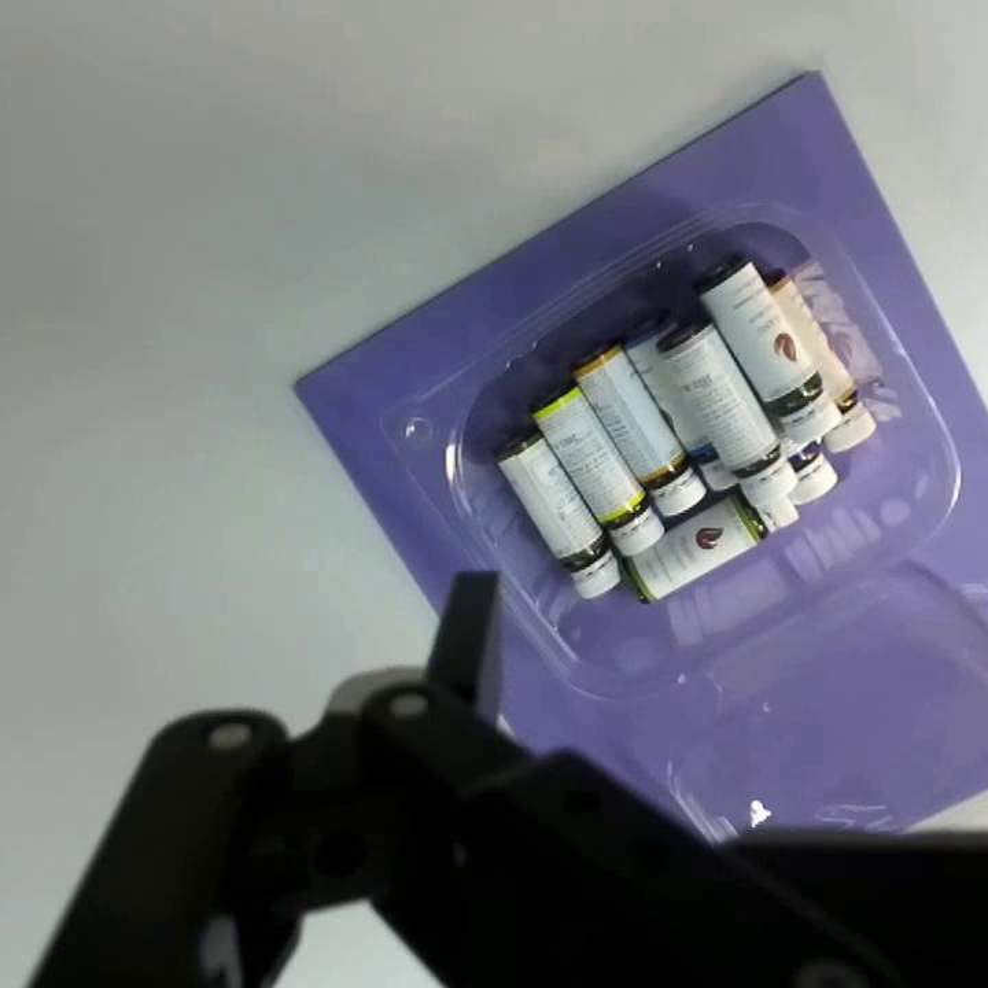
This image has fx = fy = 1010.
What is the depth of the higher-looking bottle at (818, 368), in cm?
41.6
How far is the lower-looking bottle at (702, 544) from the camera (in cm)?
44.4
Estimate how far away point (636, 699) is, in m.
0.47
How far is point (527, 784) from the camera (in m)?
0.09
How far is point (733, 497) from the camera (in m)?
0.43
